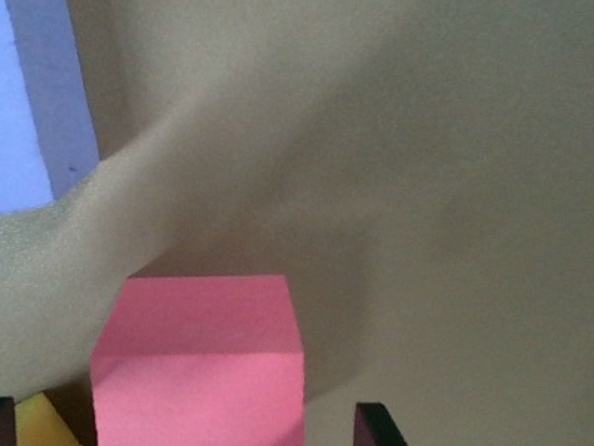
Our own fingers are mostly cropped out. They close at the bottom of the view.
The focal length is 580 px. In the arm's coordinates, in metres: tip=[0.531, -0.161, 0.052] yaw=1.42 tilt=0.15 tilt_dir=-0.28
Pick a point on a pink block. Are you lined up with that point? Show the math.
Pink block: at (198, 356)
Where the gripper would land: (185, 430)
Gap right in the picture ≈ 0.004 m
Gap up in the picture ≈ 0.024 m
Picture right, in the arm's axes = (cos(yaw), sin(yaw)) = (cos(1.42), sin(1.42)) = (0.150, 0.989)
Picture up, in the arm's axes = (-sin(yaw), cos(yaw)) = (-0.989, 0.150)
Move = gap right · picture right + gap up · picture up = 0.004 · (0.150, 0.989) + 0.024 · (-0.989, 0.150) = (-0.023, 0.008) m
Target = tip + move = (0.531, -0.161) + (-0.023, 0.008) = (0.508, -0.153) m
Distance to move = √((-0.023)² + 0.008²) = 0.024 m
Lined up (within 0.02 m)? 0.024 ≥ 0.02, so no
